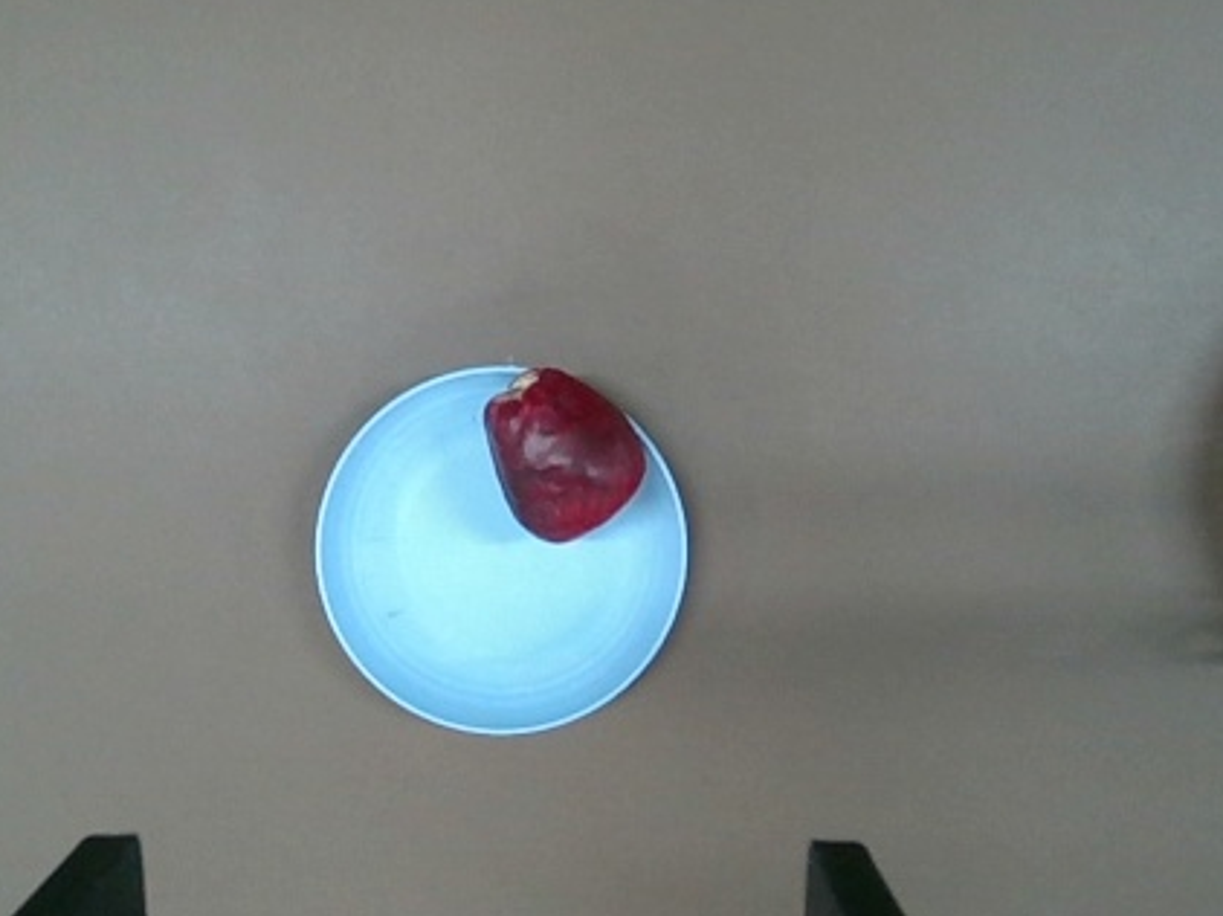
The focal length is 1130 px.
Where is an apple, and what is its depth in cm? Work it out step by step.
Pixel: (566, 447)
Opposite edges: (519, 375), (604, 524)
Span in pixels = sqrt((604 - 519)^2 + (524 - 375)^2) = 172 px
Real span: about 8.3 cm
Distance from the camera = focal length * real span / span in pixels = 1130 * 8.3 / 172 = 54.5 cm
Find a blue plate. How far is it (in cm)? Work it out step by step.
Pixel: (499, 630)
Opposite edges: (334, 471), (662, 643)
Span in pixels = sqrt((662 - 334)^2 + (643 - 471)^2) = 370 px
Real span: about 20.1 cm
Distance from the camera = focal length * real span / span in pixels = 1130 * 20.1 / 370 = 61.4 cm
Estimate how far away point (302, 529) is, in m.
0.626
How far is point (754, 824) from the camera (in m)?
0.642
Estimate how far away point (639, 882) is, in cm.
64.5
